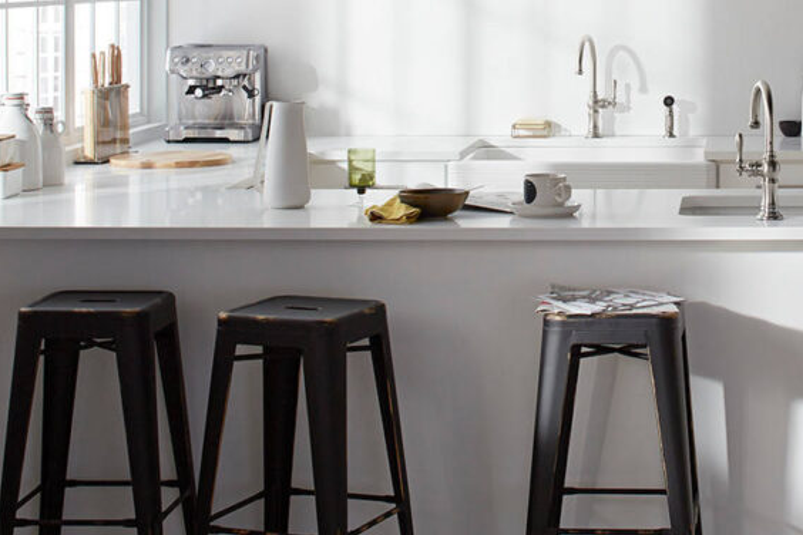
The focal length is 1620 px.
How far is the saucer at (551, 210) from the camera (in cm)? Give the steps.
Endpoints: (514, 211), (578, 211)
Real size ≈ 15.4 cm
Apparent size = 578 − 514 = 64 px
Depth = focal length × real size ÷ apparent size = 1620 × 15.4 ÷ 64 = 389.8 cm
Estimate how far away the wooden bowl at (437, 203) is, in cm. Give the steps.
Endpoints: (398, 197), (469, 193)
Real size ≈ 17.1 cm
Apparent size = √((469 − 398)² + (197 − 193)²) = 71 px
Depth = focal length × real size ÷ apparent size = 1620 × 17.1 ÷ 71 = 390.2 cm
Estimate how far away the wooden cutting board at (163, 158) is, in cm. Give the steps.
Endpoints: (109, 159), (232, 159)
Real size ≈ 38.8 cm
Apparent size = 232 − 109 = 123 px
Depth = focal length × real size ÷ apparent size = 1620 × 38.8 ÷ 123 = 511.0 cm
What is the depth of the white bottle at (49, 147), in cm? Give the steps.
Endpoints: (46, 106), (54, 187)
Real size ≈ 23.0 cm
Apparent size = √((54 − 46)² + (187 − 106)²) = 81 px
Depth = focal length × real size ÷ apparent size = 1620 × 23.0 ÷ 81 = 460.0 cm
